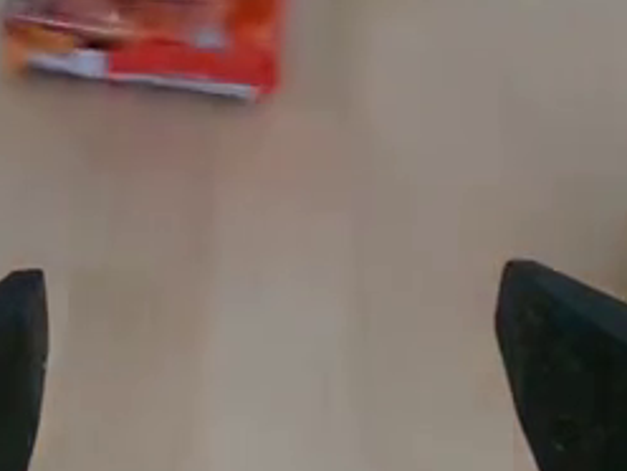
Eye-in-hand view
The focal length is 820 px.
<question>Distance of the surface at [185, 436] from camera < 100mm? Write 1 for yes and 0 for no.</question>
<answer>0</answer>
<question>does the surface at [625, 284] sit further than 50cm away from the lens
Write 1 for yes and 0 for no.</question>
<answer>0</answer>
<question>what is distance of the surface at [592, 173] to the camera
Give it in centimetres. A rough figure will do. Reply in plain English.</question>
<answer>Along the camera's viewing axis, the surface at [592, 173] is 33cm out.</answer>
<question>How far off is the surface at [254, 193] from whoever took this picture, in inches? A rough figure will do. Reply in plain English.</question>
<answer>The surface at [254, 193] lies at roughly 12in from the camera.</answer>
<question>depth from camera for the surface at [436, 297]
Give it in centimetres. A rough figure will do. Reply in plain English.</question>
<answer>The surface at [436, 297] appears at a camera distance of 28cm.</answer>
